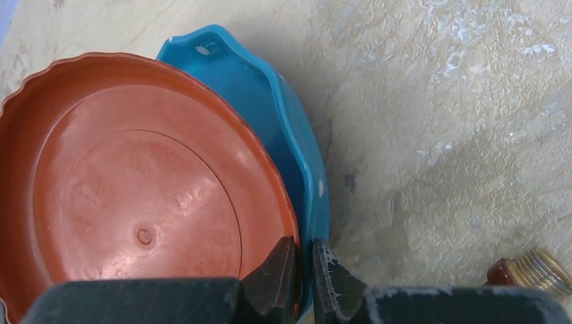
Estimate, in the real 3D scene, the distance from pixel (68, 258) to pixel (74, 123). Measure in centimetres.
The distance is about 7.3 centimeters.
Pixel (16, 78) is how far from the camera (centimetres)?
It's roughly 44.9 centimeters from the lens.
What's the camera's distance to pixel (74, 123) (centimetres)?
That's 18.2 centimeters.
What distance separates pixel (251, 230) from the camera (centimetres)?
I'd estimate 15.6 centimeters.
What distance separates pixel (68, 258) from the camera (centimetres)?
19.8 centimeters, roughly.
